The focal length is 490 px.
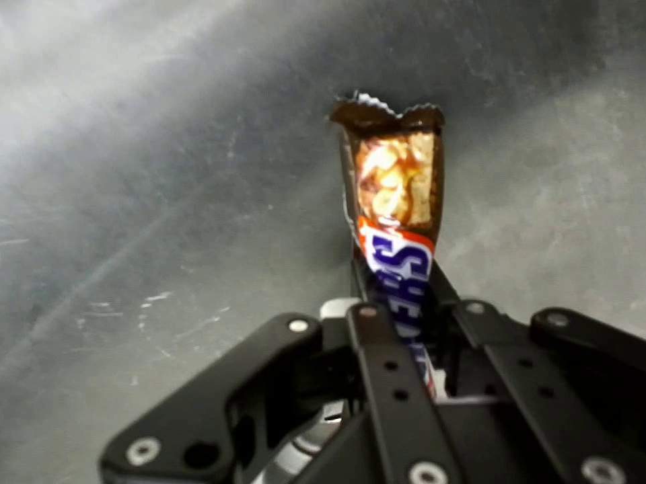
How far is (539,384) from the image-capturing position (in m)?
0.091

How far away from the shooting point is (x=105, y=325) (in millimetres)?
175

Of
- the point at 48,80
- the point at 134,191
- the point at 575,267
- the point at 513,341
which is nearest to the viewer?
the point at 513,341

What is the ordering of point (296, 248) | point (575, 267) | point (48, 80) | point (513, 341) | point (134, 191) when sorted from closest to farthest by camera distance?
point (513, 341) → point (48, 80) → point (134, 191) → point (296, 248) → point (575, 267)

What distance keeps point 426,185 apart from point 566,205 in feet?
0.253

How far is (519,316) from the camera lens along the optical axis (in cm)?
21.1

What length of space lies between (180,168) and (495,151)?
0.346ft

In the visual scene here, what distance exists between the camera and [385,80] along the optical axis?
5.95 inches

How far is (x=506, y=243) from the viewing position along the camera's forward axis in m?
0.190

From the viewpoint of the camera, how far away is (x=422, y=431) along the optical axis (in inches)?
3.12

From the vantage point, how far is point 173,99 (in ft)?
0.466

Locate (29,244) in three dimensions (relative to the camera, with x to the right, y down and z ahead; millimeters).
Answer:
(-94, 1, 154)

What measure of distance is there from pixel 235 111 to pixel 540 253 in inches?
5.06

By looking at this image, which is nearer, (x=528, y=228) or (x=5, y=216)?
(x=5, y=216)

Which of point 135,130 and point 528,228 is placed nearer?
point 135,130

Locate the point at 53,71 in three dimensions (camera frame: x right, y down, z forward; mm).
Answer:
(-74, -47, 132)

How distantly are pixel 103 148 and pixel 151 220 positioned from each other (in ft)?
0.089

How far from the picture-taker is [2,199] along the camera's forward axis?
14.6 cm

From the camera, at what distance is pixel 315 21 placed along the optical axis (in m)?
0.139

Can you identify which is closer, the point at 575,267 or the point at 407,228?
the point at 407,228

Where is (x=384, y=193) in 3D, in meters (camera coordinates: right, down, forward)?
(0.017, -0.014, 0.139)

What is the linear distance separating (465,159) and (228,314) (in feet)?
0.334

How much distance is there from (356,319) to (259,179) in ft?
0.208
